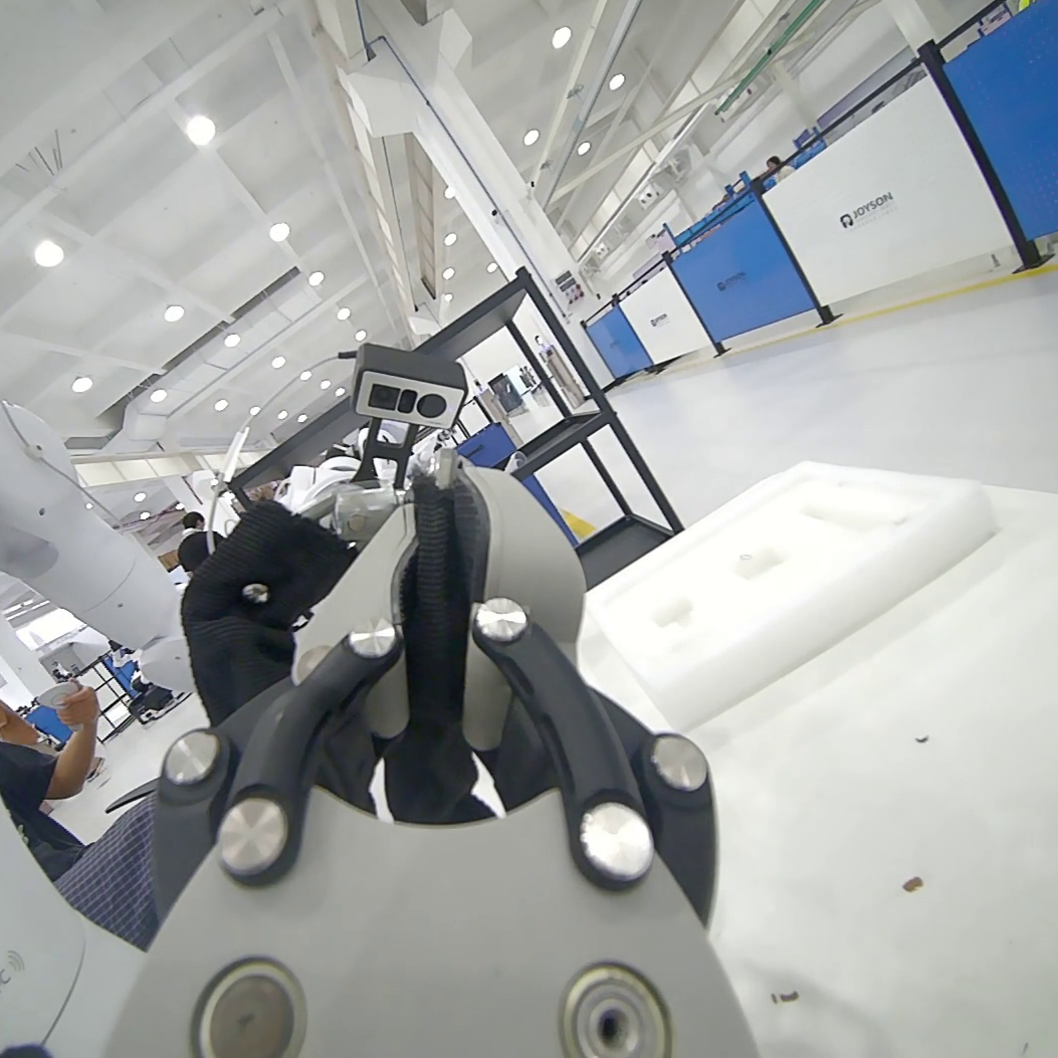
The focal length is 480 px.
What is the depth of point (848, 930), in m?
0.210
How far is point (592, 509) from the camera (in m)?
2.675
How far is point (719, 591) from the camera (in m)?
0.441
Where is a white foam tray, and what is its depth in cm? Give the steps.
Position in the image: (820, 548)
Endpoints: (629, 670), (931, 477)
Apparent size = √((931 − 629)² + (670 − 477)²) = 358 px
True size ≈ 30.2 cm
Distance = focal length × true size ÷ apparent size = 480 × 30.2 ÷ 358 = 40.5 cm
